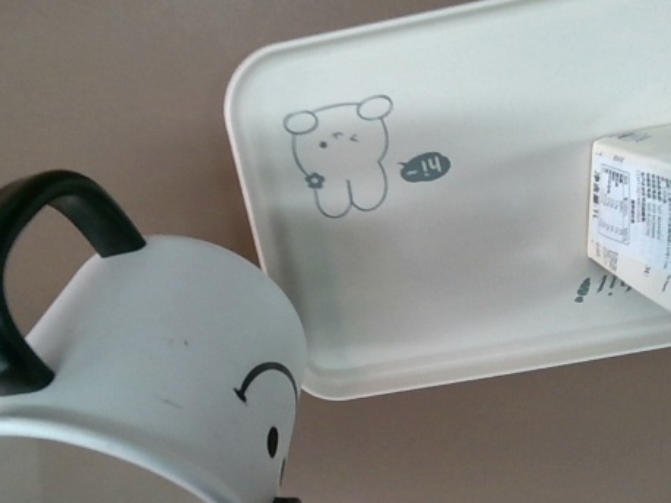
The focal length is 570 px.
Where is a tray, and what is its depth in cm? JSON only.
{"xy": [414, 149], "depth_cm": 31.7}
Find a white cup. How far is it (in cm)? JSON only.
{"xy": [95, 464], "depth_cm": 19.3}
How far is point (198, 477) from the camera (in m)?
0.12
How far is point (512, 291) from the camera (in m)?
0.35
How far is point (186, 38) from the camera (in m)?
0.29
